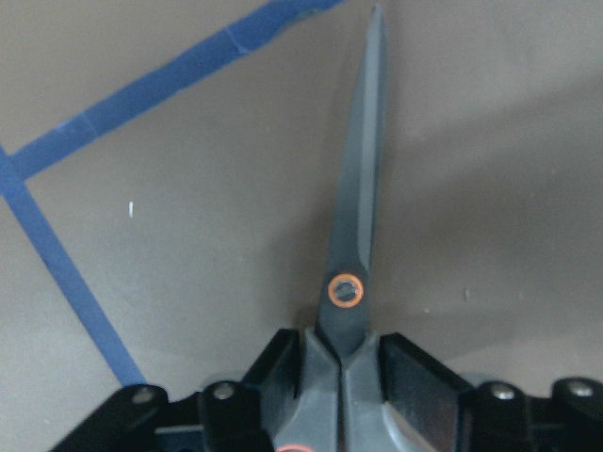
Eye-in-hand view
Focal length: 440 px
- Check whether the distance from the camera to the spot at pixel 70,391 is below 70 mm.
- no
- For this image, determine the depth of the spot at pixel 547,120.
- 136 mm
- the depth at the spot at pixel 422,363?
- 114 mm
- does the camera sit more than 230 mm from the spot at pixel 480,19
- no
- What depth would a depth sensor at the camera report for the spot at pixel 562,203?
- 140 mm
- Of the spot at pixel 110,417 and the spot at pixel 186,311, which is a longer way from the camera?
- the spot at pixel 186,311
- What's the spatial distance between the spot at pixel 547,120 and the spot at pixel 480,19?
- 38 mm
